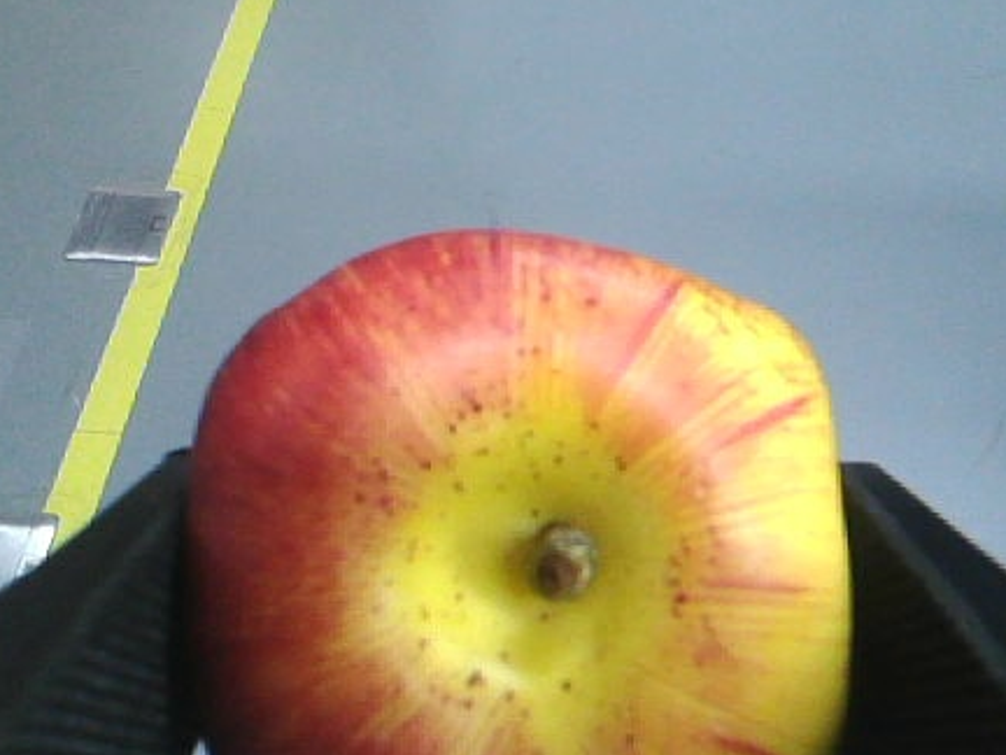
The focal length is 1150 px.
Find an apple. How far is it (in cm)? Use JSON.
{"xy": [520, 558], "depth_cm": 10.5}
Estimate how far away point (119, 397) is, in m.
1.293
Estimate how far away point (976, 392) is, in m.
1.243
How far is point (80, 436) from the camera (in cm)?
126.5
